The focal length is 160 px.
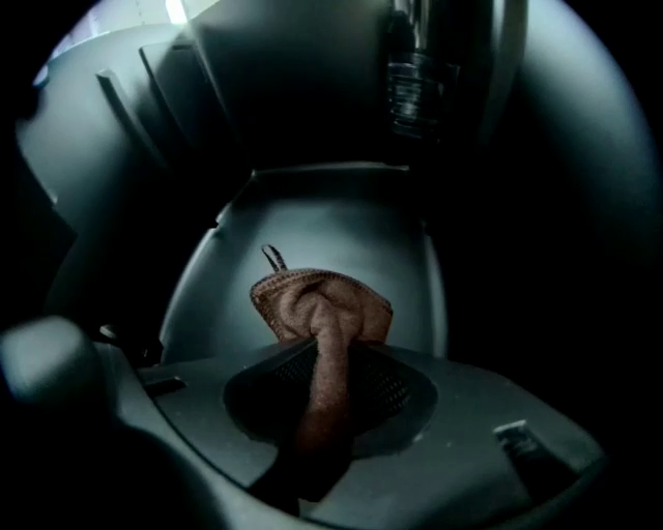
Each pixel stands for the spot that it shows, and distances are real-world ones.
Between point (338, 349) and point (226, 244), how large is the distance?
18.3cm

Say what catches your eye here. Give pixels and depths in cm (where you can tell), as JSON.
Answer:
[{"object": "brown cloth", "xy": [320, 305], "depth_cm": 10.5}, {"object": "dim fridge", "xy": [332, 212]}]

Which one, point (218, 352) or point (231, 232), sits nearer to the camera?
point (218, 352)

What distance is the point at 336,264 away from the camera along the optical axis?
5.89 inches

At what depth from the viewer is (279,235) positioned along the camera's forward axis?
0.574 ft

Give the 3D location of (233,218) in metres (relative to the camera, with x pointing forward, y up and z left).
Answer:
(0.201, 0.063, 0.144)

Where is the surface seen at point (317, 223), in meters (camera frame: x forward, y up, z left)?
(0.176, 0.045, 0.018)

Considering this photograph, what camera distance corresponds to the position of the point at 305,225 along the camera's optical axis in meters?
0.177

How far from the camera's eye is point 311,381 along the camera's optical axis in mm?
88

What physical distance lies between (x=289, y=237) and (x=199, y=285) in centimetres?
12.8

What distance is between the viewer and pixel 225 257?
0.170m

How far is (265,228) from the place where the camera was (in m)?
0.183

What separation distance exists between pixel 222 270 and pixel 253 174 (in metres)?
0.197

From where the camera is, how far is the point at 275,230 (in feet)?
0.588

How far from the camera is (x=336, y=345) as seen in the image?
0.319ft

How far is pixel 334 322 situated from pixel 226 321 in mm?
114
